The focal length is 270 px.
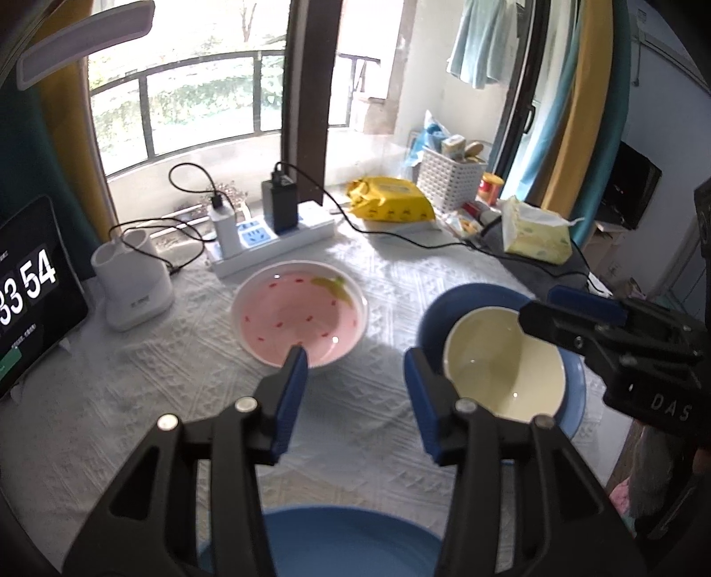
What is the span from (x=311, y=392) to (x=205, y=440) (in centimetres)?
17.6

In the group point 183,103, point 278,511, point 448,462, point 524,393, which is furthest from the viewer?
point 183,103

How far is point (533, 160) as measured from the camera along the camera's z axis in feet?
2.980

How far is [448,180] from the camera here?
42.9 centimetres

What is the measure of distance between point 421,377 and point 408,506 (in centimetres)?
16.1

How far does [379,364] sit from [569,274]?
37.5 centimetres

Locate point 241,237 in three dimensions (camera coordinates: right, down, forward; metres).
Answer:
(-0.150, -0.066, 0.343)

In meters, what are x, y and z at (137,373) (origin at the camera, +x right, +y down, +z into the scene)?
(-0.223, 0.091, 0.207)

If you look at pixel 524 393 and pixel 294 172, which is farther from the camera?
pixel 294 172

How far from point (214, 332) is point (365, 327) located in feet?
0.539

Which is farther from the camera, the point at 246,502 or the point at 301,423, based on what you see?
the point at 301,423

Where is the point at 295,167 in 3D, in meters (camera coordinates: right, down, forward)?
(-0.106, -0.221, 0.464)

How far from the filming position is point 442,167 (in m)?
0.426

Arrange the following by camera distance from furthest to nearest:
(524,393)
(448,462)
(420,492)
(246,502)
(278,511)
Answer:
1. (524,393)
2. (420,492)
3. (278,511)
4. (448,462)
5. (246,502)

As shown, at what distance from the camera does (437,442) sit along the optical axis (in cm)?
6.9

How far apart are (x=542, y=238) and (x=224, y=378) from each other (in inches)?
18.19

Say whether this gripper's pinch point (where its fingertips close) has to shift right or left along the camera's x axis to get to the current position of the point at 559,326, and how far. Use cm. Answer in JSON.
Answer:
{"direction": "right", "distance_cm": 9.8}

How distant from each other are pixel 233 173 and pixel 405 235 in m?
0.359

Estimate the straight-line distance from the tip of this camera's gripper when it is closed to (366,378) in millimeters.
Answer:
132

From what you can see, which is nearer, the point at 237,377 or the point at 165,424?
the point at 165,424

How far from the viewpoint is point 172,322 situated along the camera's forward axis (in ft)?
0.854

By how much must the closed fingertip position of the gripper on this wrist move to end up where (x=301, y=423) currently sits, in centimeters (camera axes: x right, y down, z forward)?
(-4.5, 8.4, 8.0)

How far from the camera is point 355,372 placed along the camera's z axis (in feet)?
0.833

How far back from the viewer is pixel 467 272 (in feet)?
1.237

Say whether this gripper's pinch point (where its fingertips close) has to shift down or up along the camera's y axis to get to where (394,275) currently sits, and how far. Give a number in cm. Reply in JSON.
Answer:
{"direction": "up", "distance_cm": 4.9}

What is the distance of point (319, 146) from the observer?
1.514 feet

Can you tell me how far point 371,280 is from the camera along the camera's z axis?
0.346 metres
